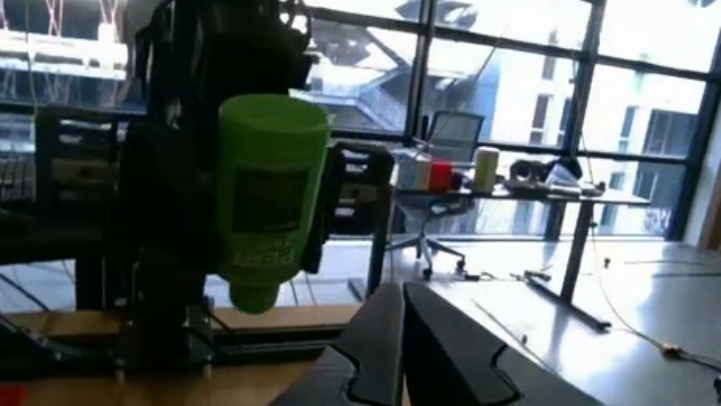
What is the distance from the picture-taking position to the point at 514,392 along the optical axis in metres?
0.060

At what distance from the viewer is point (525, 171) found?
298.4 centimetres

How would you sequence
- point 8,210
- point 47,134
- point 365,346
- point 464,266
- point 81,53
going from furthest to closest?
1. point 464,266
2. point 81,53
3. point 8,210
4. point 47,134
5. point 365,346

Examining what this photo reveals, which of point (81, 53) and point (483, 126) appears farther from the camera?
point (483, 126)

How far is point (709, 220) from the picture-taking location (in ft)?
15.423

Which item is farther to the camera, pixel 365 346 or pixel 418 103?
pixel 418 103

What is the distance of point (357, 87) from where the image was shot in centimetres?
375.5

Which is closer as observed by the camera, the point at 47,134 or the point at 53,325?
the point at 47,134

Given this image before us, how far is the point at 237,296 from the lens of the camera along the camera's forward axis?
0.702ft

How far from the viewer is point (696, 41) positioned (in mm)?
4459

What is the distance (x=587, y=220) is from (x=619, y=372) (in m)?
0.985

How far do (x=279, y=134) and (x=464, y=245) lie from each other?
403.3 centimetres

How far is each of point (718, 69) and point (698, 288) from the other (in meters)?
2.123

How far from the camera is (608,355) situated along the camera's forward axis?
267.5 centimetres

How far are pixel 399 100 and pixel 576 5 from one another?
64.90 inches

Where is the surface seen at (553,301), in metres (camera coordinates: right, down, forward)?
(1.297, 0.660, 3.366)

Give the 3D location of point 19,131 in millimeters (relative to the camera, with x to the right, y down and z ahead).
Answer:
(-2181, -457, 3201)

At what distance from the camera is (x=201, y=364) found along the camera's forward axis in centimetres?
66.4

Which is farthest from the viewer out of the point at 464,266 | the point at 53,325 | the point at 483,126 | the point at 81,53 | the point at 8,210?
the point at 483,126

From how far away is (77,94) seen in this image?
3.240m

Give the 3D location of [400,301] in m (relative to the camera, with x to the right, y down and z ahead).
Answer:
(0.007, 0.018, 0.092)

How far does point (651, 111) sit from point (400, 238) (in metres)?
2.662

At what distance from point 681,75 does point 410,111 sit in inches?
102.27
